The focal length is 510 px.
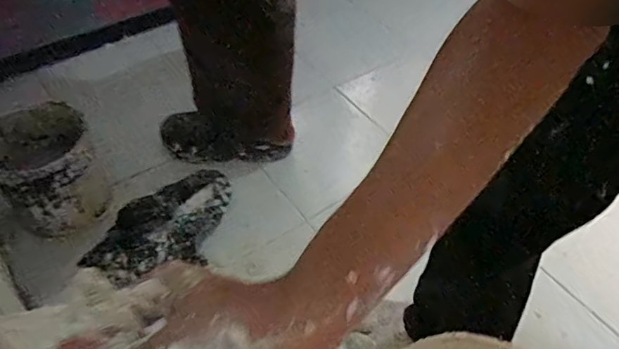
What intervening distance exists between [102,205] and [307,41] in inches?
36.77

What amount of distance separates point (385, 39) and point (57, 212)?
128.4cm

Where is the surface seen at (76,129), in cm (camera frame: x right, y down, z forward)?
(-46.9, -9.1, 102.2)

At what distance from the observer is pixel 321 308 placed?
248mm

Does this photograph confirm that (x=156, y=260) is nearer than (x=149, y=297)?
No

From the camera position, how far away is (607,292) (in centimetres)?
112.9

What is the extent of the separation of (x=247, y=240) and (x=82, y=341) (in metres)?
0.72

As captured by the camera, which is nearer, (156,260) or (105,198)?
(156,260)

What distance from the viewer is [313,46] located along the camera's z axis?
5.568ft

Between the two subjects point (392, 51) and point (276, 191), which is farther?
point (392, 51)

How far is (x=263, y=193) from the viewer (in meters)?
1.08

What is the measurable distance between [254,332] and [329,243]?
0.06 metres

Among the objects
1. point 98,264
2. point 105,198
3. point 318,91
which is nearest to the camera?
point 98,264

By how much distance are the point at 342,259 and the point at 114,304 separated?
0.404 ft

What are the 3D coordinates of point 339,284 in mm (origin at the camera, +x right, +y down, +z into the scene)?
(15, 55, 254)

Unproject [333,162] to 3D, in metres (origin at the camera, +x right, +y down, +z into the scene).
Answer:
(0.055, -0.026, 1.152)

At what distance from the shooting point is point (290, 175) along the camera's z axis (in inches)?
44.32

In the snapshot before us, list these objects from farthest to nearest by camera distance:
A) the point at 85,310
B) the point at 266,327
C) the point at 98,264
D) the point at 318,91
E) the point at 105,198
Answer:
the point at 318,91 → the point at 105,198 → the point at 98,264 → the point at 85,310 → the point at 266,327

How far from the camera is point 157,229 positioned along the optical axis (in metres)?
0.94

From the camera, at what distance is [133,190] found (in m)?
1.08

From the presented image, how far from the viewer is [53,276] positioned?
0.99 metres

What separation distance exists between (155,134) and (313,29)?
2.792ft

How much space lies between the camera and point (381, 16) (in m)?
1.82
